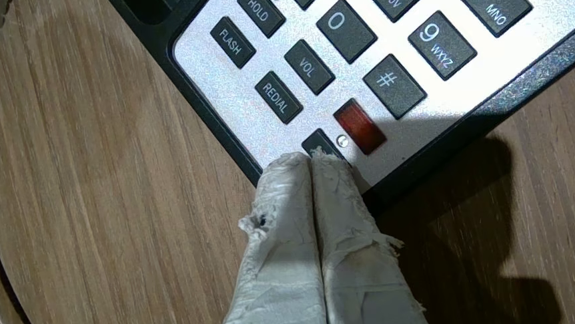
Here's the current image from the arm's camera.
Tell me which of the spot at (x=33, y=162) and the spot at (x=465, y=67) sits nearer to the lens.
Answer:
The spot at (x=465, y=67).
Tell me which of the keys seen at (x=349, y=24) and the spot at (x=93, y=296) sits nearer to the lens.
Answer:
The keys seen at (x=349, y=24).
5 centimeters — is the spot at (x=345, y=172) closer than that to the camera? Reply YES or NO.
Answer:
NO.
Which sits closer to the camera, the spot at (x=176, y=18) or the spot at (x=523, y=53), in this frame?
Answer:
The spot at (x=523, y=53).
